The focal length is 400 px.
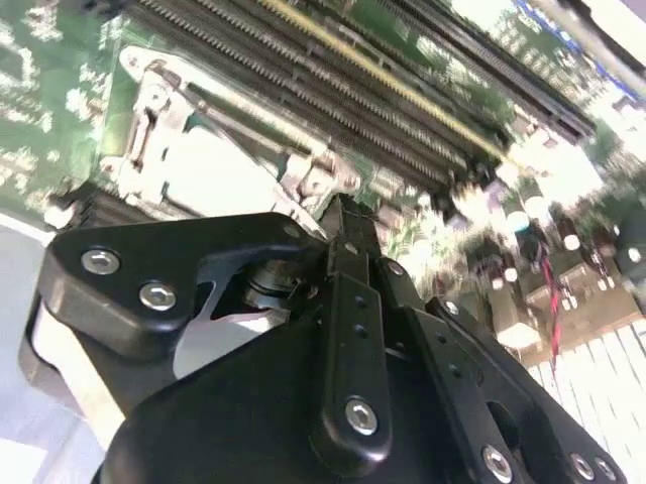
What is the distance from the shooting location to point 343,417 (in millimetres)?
60

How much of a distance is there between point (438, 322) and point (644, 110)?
0.110 meters

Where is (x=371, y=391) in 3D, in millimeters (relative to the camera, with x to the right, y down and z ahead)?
(9, 26, 67)

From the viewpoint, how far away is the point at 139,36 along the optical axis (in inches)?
5.50

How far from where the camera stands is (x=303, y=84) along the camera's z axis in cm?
14.2

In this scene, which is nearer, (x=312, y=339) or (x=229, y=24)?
(x=312, y=339)

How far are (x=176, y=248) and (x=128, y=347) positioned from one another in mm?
23

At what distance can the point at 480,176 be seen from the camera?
0.145m

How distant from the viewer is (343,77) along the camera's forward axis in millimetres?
138

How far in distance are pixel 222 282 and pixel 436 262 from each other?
13.1 centimetres

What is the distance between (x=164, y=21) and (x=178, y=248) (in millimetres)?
93

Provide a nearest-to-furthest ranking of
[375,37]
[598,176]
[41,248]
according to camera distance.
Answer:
[375,37] < [598,176] < [41,248]

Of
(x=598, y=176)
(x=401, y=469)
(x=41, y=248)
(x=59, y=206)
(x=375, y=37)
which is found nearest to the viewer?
(x=401, y=469)

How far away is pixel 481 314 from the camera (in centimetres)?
19.8

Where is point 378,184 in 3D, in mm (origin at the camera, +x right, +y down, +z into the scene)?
(24, -24, 170)

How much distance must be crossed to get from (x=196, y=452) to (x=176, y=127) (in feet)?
0.434

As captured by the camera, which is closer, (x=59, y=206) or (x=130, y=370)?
(x=130, y=370)

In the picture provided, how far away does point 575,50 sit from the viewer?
0.124 meters

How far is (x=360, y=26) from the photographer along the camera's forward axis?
0.128 metres

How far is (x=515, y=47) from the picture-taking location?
12.6 centimetres

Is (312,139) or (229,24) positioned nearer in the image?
(229,24)

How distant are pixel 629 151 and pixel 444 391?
0.130 m

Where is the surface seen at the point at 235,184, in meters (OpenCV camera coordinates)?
(-0.036, -0.024, 0.170)
